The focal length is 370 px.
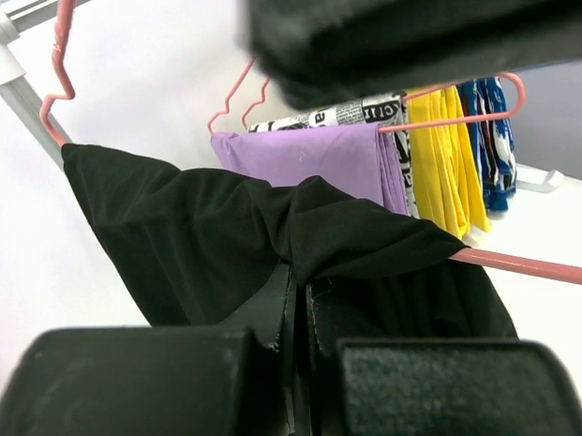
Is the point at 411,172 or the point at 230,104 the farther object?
the point at 230,104

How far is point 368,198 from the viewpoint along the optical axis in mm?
359

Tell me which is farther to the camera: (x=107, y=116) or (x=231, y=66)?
(x=231, y=66)

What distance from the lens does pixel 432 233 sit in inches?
4.97

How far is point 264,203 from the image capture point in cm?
14.9

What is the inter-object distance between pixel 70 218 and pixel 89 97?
0.17 m

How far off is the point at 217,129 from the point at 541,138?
563mm

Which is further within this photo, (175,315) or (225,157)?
(225,157)

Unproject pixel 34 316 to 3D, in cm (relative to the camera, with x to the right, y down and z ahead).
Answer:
(-37.6, 14.4, 53.8)

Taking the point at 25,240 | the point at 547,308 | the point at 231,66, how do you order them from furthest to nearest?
the point at 231,66 > the point at 25,240 > the point at 547,308

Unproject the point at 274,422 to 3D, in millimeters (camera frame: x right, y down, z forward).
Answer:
(-3, 33, 60)

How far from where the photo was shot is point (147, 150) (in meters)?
0.55

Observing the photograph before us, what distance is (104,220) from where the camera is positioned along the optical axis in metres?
0.19

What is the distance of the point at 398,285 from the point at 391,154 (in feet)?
0.79

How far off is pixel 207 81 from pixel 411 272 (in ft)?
1.70

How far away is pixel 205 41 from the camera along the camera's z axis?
0.54 m

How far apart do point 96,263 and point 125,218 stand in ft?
1.46

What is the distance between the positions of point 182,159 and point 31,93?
1.045ft

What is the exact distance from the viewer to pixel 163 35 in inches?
19.82

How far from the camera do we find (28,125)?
269 mm

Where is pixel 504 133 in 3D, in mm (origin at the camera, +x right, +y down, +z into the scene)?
(289, -114, 485)

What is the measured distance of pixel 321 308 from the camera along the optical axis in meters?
0.09

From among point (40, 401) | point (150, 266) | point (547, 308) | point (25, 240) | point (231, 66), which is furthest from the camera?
point (231, 66)
